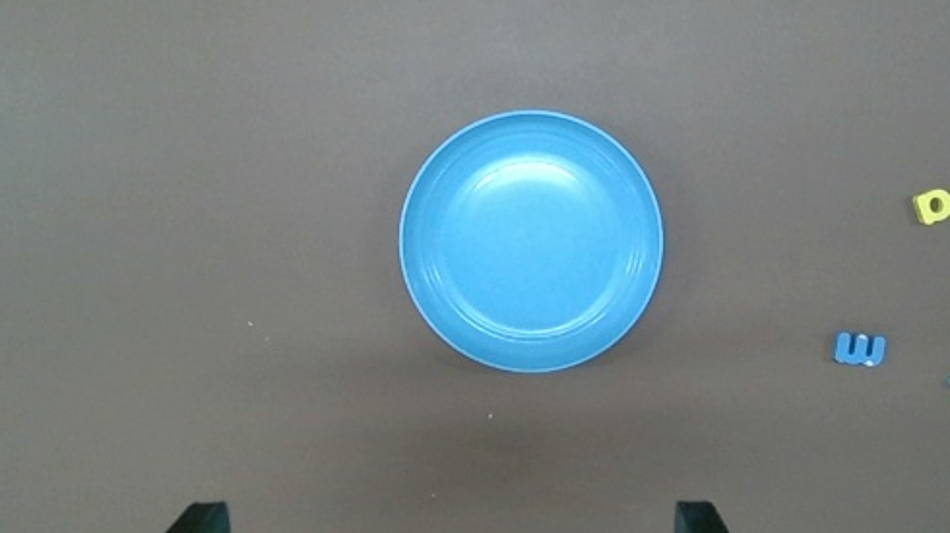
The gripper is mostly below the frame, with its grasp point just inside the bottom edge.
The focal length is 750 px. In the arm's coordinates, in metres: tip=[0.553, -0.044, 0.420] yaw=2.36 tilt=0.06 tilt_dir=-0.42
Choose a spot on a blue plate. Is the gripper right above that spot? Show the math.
Blue plate: pixel (532, 235)
Where the gripper would land: (518, 256)
Error right in the picture ≈ 0.011 m
Error up in the picture ≈ 0.015 m
Picture right, in the arm's axes = (cos(yaw), sin(yaw)) = (cos(2.36), sin(2.36)) = (-0.710, 0.704)
Picture up, in the arm's axes = (-sin(yaw), cos(yaw)) = (-0.704, -0.710)
Move = error right * picture right + error up * picture up = 0.011 * (-0.710, 0.704) + 0.015 * (-0.704, -0.710) = (-0.018, -0.003) m
New position = tip + move = (0.553, -0.044) + (-0.018, -0.003) = (0.535, -0.047) m
Length of the move = sqrt((-0.018)^2 + (-0.003)^2) = 0.018 m
Lined up (within 0.02 m)? 0.018 < 0.02, so yes
